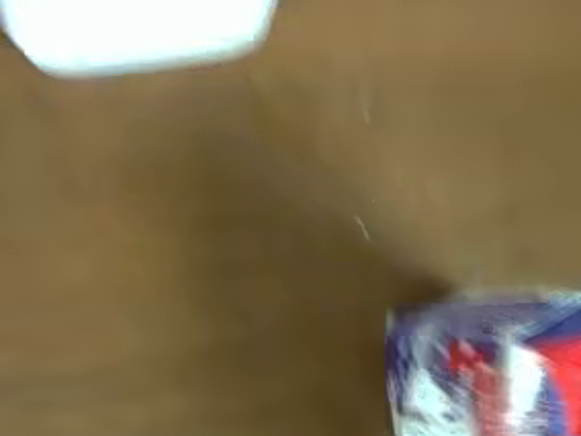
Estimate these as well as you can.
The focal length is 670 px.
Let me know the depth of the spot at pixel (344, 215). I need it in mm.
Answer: Roughly 288 millimetres from the viewpoint.
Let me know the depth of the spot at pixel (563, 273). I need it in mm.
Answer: Roughly 311 millimetres from the viewpoint.
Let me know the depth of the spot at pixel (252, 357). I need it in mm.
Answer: Roughly 268 millimetres from the viewpoint.
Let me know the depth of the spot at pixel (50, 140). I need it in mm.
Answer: Roughly 264 millimetres from the viewpoint.
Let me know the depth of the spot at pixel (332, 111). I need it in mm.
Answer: Roughly 295 millimetres from the viewpoint.
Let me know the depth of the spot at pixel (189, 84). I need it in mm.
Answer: Roughly 281 millimetres from the viewpoint.
